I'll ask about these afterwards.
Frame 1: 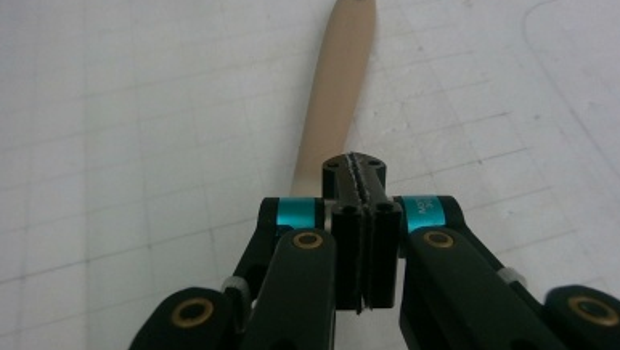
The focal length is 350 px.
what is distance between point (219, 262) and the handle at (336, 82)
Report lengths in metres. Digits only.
0.092
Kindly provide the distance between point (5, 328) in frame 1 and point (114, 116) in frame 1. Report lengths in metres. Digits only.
0.090
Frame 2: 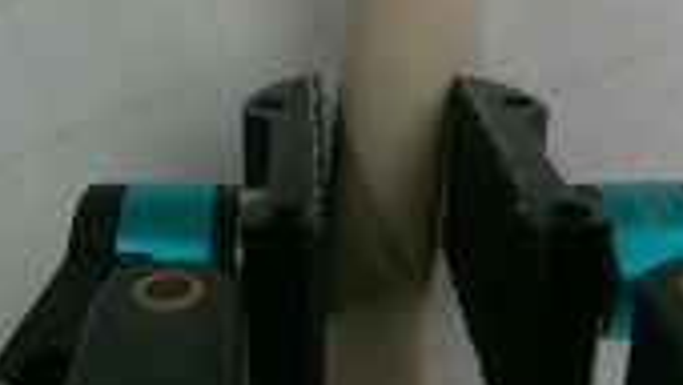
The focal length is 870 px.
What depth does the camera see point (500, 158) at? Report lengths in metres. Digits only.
0.080
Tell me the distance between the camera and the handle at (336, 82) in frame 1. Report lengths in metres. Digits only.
0.158
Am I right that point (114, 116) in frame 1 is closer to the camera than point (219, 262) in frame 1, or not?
no
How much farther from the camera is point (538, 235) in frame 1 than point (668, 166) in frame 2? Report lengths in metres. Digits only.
0.025
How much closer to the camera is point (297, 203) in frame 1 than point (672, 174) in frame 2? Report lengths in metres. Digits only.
0.034
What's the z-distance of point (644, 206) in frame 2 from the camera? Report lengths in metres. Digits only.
0.077
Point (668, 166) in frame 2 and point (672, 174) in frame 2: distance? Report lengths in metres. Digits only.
0.001
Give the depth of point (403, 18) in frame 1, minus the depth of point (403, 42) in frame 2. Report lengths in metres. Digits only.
0.091
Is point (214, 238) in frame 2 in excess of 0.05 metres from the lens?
yes
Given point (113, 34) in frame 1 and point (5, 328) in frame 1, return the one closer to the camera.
point (5, 328) in frame 1
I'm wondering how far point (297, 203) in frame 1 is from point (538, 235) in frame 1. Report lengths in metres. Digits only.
0.113
